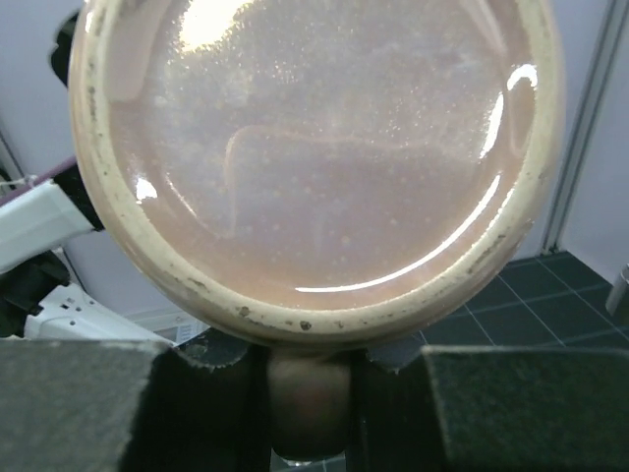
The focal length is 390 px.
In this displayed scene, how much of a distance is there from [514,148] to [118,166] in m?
0.081

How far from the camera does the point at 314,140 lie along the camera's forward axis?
0.079m

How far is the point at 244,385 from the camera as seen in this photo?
0.231 ft

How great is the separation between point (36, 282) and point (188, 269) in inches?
18.25

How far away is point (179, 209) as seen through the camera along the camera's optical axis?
7.9 centimetres

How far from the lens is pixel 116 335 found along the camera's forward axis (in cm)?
44.9

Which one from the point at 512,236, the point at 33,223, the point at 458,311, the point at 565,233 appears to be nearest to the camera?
the point at 512,236

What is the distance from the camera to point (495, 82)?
0.267 ft

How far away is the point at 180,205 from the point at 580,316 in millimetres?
808

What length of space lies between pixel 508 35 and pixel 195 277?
0.082m

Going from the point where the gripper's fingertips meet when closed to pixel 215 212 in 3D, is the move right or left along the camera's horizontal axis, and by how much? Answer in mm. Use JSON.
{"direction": "left", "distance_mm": 18}

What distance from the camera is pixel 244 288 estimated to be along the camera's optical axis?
0.249 feet

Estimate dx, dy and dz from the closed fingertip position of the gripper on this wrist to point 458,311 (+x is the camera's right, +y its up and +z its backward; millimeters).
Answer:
(274, -126, -581)

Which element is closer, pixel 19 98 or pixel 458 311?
pixel 19 98

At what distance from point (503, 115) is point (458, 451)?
6.9 centimetres

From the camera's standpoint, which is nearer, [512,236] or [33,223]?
[512,236]

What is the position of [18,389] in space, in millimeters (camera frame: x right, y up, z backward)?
(-25, -13, -32)

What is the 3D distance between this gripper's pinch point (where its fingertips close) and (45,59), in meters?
0.632

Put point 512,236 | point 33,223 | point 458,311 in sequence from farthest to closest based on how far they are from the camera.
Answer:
point 458,311 > point 33,223 > point 512,236

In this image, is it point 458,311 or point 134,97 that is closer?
point 134,97

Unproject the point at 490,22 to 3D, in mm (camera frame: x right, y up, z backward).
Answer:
(38, 46, -82)

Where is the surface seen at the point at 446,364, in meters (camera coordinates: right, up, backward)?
(0.013, -0.013, -0.037)

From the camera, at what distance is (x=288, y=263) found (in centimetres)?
7.8

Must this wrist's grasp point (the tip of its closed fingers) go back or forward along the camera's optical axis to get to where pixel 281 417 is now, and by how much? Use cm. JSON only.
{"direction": "back", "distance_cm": 6.7}

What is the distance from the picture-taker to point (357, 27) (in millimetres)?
81

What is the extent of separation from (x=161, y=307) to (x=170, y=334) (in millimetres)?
79

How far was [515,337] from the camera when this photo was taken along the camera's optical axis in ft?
2.175
